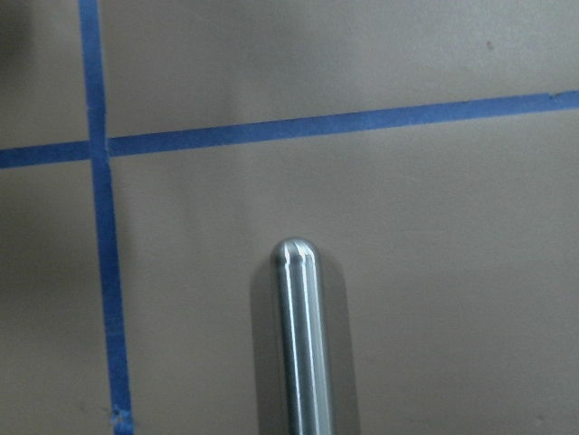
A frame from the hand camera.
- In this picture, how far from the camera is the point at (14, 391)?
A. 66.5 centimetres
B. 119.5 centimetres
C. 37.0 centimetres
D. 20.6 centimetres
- D. 20.6 centimetres
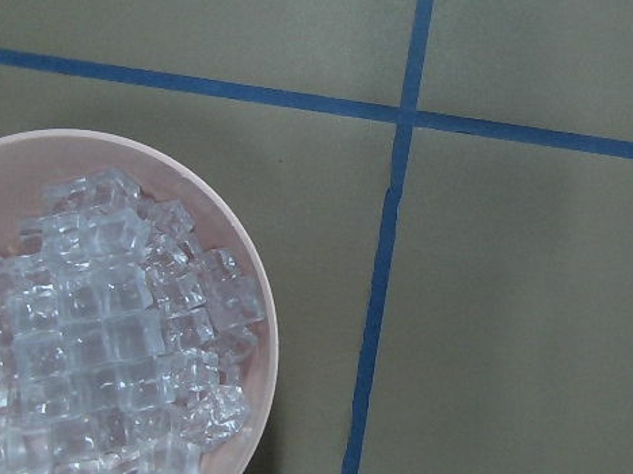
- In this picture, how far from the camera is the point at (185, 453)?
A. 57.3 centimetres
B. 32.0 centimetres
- B. 32.0 centimetres
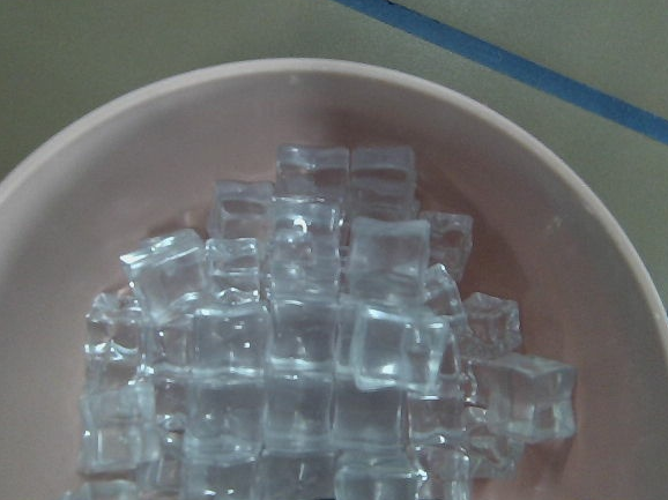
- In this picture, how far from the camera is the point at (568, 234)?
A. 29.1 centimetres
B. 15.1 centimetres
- B. 15.1 centimetres
